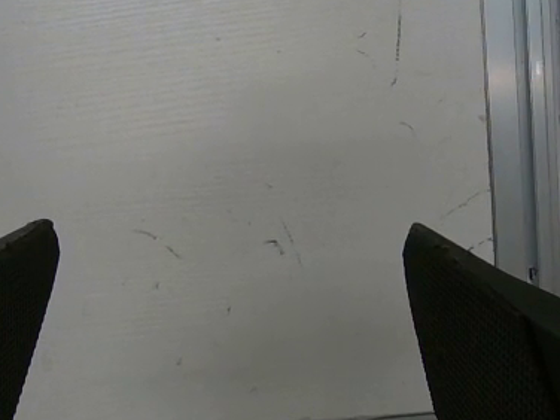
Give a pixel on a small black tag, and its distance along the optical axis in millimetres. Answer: Can't see any small black tag
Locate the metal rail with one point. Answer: [519, 29]
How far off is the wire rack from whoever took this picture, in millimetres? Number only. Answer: Wire rack not found
